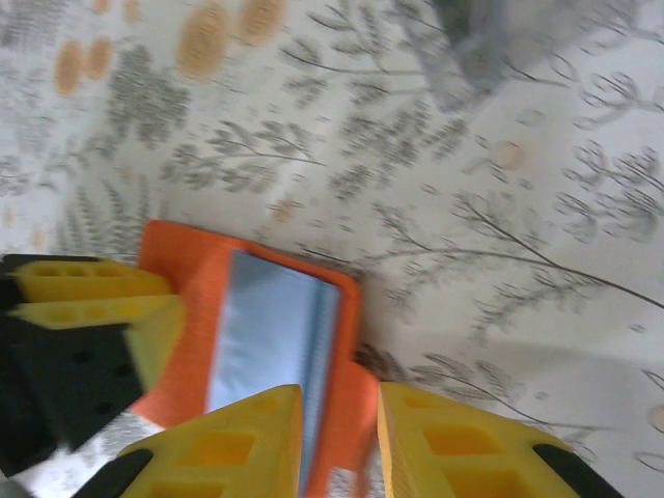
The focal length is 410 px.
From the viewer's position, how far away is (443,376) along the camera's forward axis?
0.144 meters

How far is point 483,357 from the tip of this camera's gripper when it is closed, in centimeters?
6.6

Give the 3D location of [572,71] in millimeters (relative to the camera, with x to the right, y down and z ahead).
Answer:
(74, -56, 125)

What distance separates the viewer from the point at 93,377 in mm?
150

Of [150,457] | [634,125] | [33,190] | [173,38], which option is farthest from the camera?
[33,190]

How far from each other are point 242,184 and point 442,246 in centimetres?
10.4

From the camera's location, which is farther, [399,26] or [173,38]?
[173,38]

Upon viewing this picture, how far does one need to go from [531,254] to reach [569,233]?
0.041 ft

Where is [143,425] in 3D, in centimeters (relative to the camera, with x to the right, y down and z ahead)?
(-11.2, 10.4, 23.5)

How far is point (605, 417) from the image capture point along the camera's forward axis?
11.8 cm

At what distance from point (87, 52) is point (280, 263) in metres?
0.234

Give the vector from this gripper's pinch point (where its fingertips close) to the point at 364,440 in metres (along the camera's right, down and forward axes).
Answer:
(0.010, 0.036, 0.057)

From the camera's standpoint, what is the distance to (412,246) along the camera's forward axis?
15.2cm

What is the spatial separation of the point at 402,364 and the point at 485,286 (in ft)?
0.140

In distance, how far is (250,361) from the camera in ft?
0.565

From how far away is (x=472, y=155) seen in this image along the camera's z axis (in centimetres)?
14.1

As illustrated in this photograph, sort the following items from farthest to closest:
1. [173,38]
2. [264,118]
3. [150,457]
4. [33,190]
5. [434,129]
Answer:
1. [33,190]
2. [173,38]
3. [264,118]
4. [434,129]
5. [150,457]

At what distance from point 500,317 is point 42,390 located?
159 mm

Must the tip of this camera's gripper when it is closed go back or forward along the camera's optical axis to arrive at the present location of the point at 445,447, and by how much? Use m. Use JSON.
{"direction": "back", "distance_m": 0.022}

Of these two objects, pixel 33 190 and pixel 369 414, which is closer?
pixel 369 414

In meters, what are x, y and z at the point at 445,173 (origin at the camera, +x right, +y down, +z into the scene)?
(0.040, -0.027, 0.146)

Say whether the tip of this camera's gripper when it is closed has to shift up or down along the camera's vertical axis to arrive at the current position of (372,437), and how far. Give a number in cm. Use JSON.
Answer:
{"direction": "down", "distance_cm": 3.5}

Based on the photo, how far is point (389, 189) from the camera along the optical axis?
15.7 cm

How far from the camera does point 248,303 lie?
0.571 ft

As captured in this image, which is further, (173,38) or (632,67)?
(173,38)

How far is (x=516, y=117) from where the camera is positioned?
13.4cm

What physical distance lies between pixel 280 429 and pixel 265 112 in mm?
157
